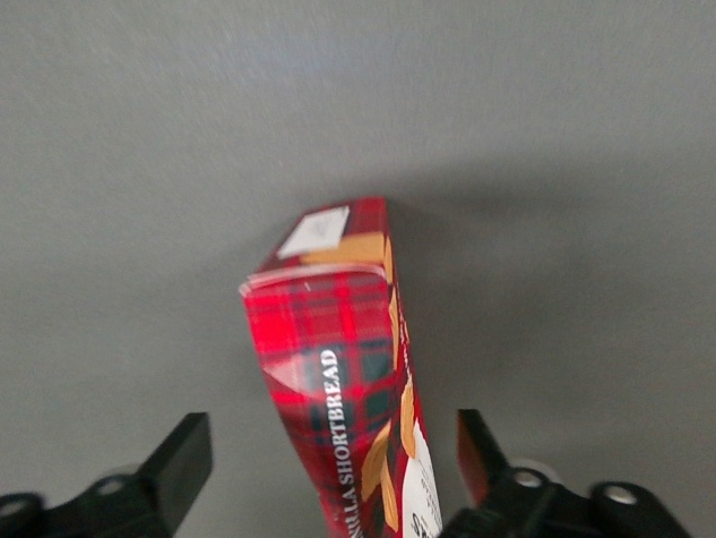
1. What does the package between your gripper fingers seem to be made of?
Thin cardboard
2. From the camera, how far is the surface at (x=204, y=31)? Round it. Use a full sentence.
The estimated depth of the surface at (x=204, y=31) from the camera is 19 cm.
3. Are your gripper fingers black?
Yes, they're black.
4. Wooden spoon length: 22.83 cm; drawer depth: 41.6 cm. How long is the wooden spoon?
The wooden spoon is 22.83 cm long.
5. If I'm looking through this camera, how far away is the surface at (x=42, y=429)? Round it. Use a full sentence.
In camera coordinates, the surface at (x=42, y=429) has a depth of 25 cm.
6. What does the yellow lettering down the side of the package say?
The lettering is white; it includes "SHORTBREAD".
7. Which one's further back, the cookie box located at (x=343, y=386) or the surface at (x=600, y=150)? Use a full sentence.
Comparing the surface at (x=600, y=150) and the cookie box located at (x=343, y=386), the more distant object is the surface at (x=600, y=150).
